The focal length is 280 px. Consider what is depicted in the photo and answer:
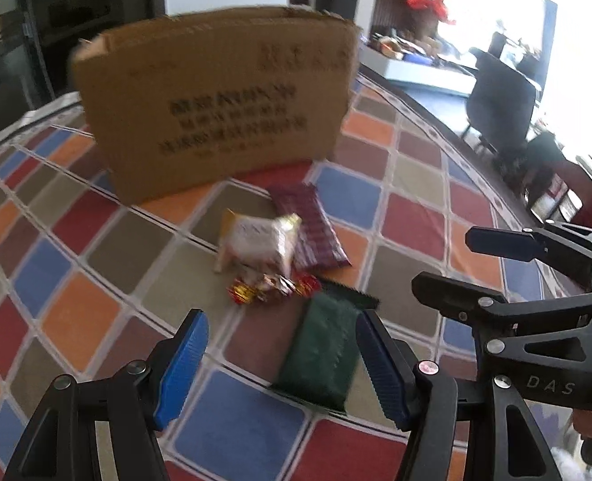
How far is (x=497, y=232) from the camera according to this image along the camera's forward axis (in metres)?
0.144

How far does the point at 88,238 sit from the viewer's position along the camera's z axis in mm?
204

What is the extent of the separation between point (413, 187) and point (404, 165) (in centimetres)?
4.1

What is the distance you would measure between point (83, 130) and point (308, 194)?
1.226ft

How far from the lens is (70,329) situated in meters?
0.155

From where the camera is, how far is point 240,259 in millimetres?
190

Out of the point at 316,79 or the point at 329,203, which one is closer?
the point at 316,79

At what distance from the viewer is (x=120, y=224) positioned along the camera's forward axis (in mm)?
217

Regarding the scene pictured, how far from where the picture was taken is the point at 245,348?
0.171 m

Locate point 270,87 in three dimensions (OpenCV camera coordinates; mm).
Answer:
(-19, -121, 192)

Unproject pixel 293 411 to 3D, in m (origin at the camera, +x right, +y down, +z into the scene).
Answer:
(0.000, 0.108, 0.150)

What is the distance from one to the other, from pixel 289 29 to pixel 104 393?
228 mm

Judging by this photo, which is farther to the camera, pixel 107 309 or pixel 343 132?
pixel 343 132

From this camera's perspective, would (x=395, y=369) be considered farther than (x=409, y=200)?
No

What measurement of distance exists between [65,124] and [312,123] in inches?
17.27

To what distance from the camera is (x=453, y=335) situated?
0.188 m

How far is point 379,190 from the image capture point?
27.4 centimetres

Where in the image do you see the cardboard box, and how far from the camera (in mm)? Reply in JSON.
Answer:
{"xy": [214, 100], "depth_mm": 182}
